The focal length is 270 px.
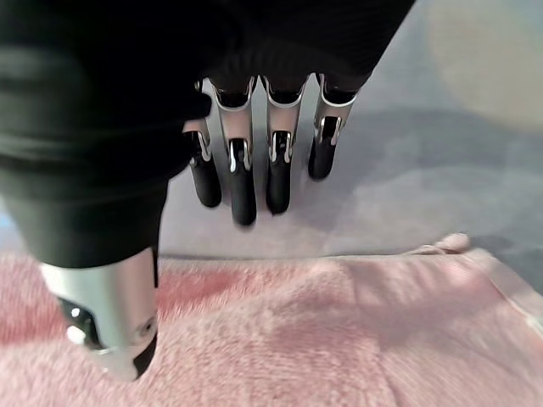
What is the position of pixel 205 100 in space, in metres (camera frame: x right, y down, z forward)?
(-0.013, -0.028, 0.066)

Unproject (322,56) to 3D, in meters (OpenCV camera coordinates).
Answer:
(0.017, -0.042, 0.072)

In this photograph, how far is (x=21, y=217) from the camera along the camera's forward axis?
0.061m

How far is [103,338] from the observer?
0.255 feet

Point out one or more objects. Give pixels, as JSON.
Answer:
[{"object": "towel", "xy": [339, 331]}]

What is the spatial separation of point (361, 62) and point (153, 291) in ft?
0.302

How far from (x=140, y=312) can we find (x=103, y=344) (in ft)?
0.044

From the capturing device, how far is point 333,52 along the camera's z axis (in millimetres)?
71

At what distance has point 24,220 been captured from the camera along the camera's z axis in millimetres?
61

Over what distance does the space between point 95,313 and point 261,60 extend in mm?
81

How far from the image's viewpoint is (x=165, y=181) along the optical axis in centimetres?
6.5

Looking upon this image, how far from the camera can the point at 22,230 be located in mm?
63

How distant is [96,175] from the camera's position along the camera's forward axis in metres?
0.051

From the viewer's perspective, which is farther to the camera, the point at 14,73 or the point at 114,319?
the point at 114,319

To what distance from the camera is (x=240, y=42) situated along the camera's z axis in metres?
0.062

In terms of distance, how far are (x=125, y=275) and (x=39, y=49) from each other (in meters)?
0.051

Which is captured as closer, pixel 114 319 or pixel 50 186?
pixel 50 186
